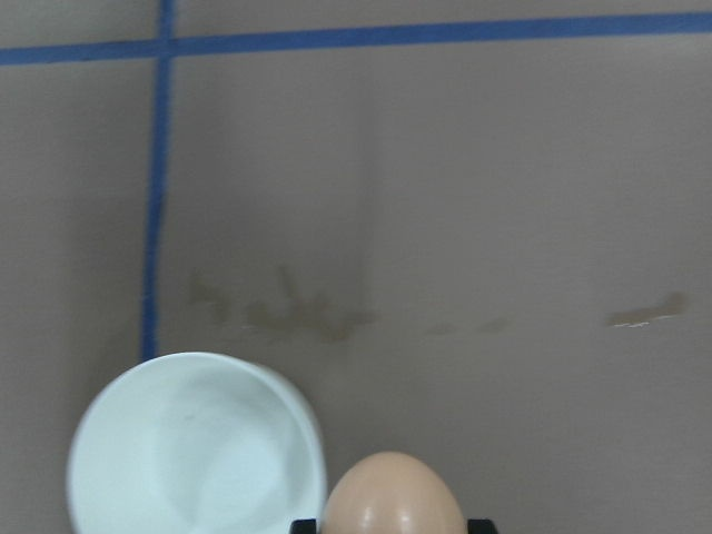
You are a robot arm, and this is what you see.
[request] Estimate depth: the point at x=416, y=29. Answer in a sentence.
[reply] Its depth is about 27.3 cm.
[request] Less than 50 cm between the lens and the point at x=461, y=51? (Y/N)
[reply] Y.
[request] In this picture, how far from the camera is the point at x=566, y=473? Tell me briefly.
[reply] 26.1 cm from the camera.
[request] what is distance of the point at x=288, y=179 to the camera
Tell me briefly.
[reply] Close to 27.8 cm.
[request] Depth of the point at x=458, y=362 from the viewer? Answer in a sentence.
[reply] It's 26.7 cm away.
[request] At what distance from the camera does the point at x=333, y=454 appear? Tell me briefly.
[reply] Roughly 27.5 cm from the viewpoint.
